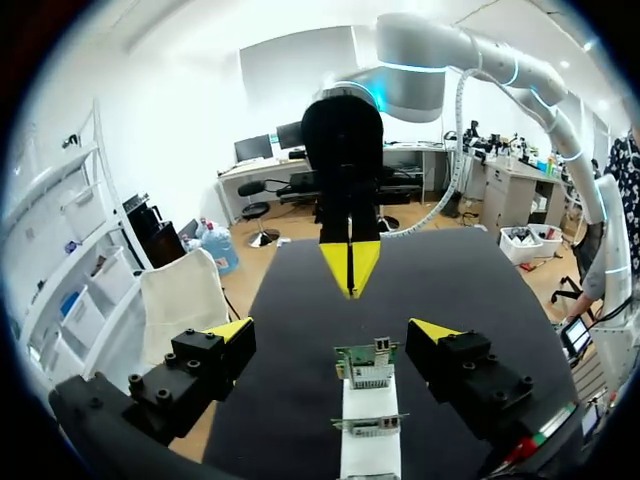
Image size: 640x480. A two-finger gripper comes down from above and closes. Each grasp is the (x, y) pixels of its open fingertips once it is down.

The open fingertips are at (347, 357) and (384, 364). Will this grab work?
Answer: No

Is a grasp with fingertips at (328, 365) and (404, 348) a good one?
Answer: Yes

